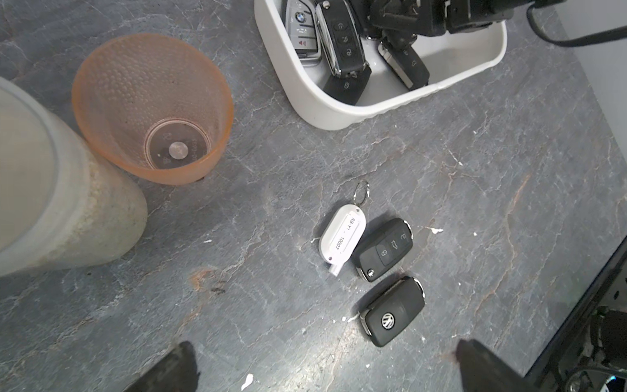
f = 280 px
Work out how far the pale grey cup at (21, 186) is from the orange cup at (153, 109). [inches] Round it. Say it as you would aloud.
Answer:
Five inches
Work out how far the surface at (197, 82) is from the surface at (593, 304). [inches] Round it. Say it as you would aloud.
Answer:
Twenty inches
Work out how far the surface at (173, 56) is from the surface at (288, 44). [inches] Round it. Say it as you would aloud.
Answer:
Three inches
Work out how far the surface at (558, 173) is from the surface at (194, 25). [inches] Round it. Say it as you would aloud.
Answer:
Nineteen inches
